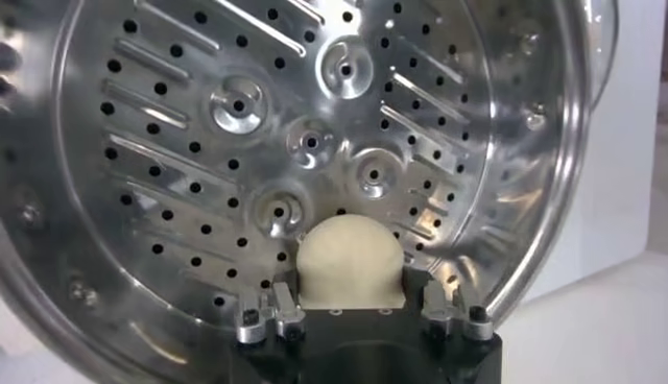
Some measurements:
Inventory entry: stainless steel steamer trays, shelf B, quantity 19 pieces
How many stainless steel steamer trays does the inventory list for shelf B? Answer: The inventory lists 19 pieces.
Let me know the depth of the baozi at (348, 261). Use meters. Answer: About 0.219 m.
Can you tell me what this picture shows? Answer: A black gripper with metal parts is at a pale, rounded, bun-like item inside a shiny round metal steamer with a perforated base.
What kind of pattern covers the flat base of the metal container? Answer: It has many small round holes along with raised diagonal ridges and a few round dimples.
